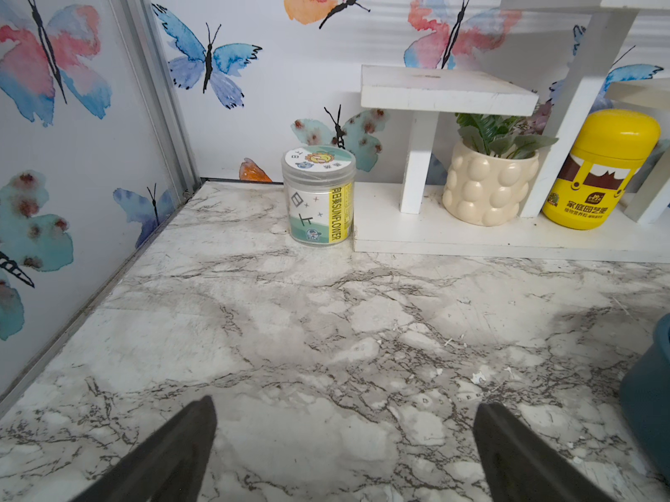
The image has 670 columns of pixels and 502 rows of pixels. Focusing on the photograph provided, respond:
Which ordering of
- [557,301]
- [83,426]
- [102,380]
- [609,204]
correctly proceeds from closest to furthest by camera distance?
[83,426] → [102,380] → [557,301] → [609,204]

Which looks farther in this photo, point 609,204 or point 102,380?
point 609,204

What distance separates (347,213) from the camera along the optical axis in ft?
1.083

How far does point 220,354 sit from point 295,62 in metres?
0.368

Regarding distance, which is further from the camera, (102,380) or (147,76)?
(147,76)

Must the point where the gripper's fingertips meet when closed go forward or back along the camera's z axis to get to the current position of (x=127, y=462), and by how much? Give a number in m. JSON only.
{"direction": "back", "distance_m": 0.025}

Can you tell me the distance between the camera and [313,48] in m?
0.389

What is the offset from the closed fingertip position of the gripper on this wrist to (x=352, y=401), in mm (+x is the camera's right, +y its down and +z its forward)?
(10, 52, 111)

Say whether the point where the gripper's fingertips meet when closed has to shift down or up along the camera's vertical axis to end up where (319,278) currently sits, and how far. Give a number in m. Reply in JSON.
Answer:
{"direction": "up", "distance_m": 0.024}

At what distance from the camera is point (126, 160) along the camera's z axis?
0.403m

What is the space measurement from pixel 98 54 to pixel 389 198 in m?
0.399

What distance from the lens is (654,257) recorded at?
0.322 meters

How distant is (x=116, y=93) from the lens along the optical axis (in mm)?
383

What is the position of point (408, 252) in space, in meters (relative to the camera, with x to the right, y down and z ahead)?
(0.087, 0.002, 0.332)

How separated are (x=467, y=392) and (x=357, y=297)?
12.0 cm

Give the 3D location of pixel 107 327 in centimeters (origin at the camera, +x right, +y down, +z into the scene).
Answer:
(-20.0, 6.3, 25.3)

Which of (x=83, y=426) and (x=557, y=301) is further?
(x=557, y=301)

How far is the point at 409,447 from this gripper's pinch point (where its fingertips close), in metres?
0.122

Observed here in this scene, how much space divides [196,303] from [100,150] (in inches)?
9.89

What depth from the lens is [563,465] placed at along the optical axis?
0.062 meters

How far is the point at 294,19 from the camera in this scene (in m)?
0.376

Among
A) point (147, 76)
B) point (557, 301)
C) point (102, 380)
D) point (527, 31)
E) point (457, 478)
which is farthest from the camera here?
point (147, 76)

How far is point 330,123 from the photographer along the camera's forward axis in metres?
0.435

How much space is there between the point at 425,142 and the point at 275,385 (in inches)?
10.83

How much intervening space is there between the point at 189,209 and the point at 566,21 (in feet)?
1.806

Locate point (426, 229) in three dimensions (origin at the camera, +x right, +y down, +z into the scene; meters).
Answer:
(0.114, -0.025, 0.345)

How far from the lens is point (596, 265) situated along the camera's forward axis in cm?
32.3
